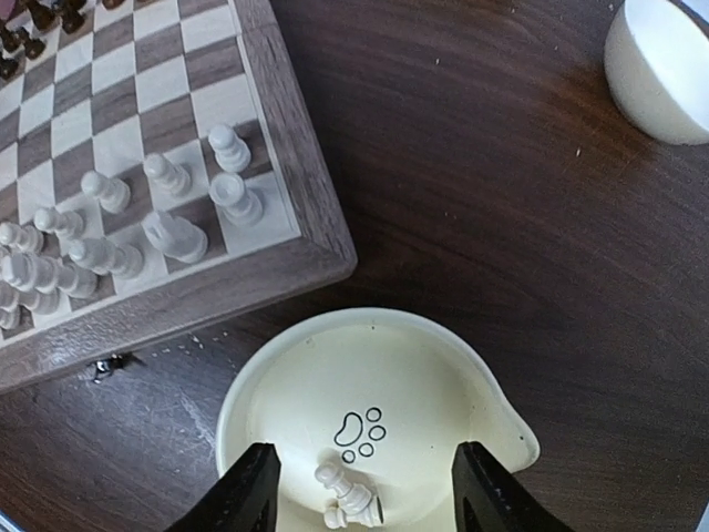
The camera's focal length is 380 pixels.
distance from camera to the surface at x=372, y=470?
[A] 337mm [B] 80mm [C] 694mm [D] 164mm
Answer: D
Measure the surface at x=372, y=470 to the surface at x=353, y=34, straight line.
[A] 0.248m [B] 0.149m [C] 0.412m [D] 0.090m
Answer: A
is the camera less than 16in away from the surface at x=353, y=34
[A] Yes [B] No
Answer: A
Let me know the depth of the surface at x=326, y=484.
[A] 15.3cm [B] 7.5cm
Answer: A
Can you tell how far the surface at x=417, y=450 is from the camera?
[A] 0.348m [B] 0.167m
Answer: B
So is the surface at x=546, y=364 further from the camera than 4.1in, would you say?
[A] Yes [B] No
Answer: A
